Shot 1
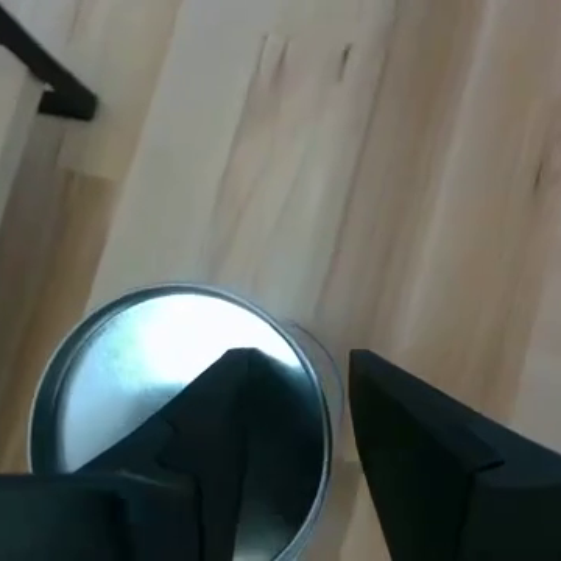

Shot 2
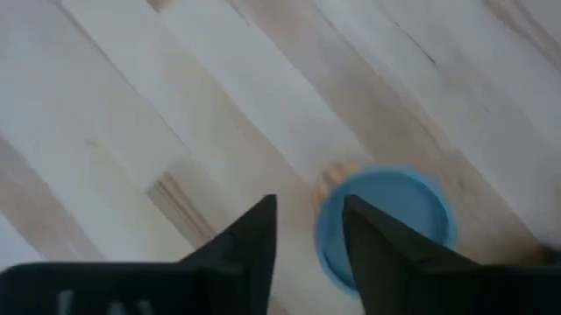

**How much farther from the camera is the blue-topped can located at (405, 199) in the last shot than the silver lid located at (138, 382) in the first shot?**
7.0 cm

